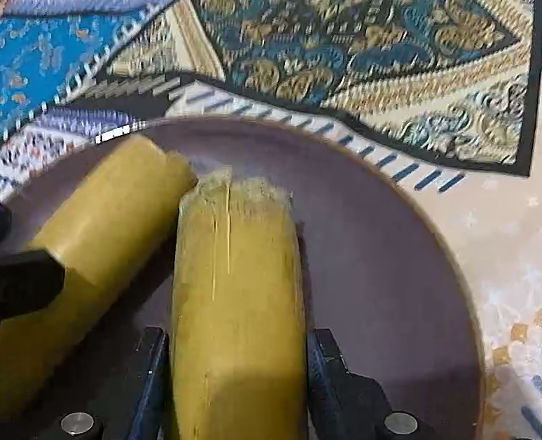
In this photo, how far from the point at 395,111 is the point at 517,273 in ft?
0.29

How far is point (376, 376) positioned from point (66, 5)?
38.0 centimetres

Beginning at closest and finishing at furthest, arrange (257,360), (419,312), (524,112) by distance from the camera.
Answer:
(257,360)
(419,312)
(524,112)

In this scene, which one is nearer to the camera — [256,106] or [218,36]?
[256,106]

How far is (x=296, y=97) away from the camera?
191 millimetres

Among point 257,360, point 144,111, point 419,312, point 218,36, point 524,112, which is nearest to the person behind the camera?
point 257,360

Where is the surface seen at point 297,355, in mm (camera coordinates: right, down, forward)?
(7, 34, 105)

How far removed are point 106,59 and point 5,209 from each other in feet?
0.51

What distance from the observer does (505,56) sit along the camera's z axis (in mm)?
183

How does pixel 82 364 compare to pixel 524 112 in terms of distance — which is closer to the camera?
pixel 82 364

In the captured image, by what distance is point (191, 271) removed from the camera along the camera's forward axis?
0.11 metres

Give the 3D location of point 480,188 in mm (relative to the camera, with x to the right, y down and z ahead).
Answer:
(81, -13, 153)

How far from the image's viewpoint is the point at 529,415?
10.5 cm

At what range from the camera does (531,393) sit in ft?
0.35

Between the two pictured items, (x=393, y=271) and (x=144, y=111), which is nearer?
(x=393, y=271)

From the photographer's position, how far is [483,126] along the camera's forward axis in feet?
0.56

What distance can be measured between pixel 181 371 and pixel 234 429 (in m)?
0.02

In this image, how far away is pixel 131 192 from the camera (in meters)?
0.14

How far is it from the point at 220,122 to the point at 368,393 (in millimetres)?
118

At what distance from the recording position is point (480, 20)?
7.69 inches

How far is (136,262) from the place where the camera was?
0.14m

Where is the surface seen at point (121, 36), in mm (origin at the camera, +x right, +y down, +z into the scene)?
(-98, -126, 262)
